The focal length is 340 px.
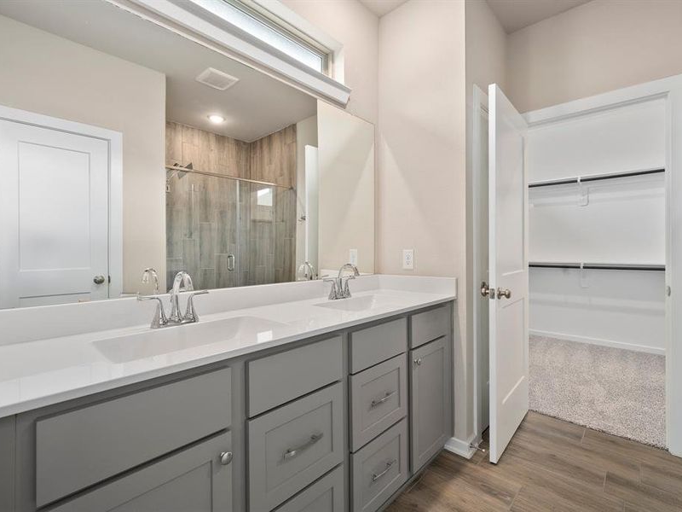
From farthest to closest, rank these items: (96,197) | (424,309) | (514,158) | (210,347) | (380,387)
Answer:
1. (514,158)
2. (424,309)
3. (380,387)
4. (96,197)
5. (210,347)

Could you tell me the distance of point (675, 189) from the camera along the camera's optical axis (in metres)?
1.83

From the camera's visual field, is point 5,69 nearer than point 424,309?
Yes

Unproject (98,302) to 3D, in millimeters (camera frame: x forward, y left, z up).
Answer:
(1195, 818, -157)

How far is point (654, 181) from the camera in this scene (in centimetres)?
343

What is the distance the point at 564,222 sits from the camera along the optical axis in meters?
4.00

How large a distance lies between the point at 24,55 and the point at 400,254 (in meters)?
1.88

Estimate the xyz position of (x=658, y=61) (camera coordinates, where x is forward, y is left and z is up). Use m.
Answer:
(1.91, -1.82, 1.12)

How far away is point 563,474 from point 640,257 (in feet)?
9.64

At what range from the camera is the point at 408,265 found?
2.19 metres

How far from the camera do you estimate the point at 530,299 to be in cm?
427

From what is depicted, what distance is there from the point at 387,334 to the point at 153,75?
1401 mm

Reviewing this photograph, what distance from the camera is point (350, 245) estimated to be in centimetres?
218

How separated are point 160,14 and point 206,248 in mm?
916

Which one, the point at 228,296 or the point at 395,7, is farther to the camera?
the point at 395,7

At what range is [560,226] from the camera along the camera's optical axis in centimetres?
403

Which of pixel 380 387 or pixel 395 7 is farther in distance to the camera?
pixel 395 7

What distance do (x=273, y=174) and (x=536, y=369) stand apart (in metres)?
2.97

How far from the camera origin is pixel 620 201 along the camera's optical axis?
364 cm

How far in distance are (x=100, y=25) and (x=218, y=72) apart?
441mm

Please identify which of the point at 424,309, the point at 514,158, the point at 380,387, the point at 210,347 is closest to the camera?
the point at 210,347

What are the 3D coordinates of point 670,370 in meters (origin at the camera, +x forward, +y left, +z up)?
(1.84, -1.83, -0.63)

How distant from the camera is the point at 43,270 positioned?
1.11 m
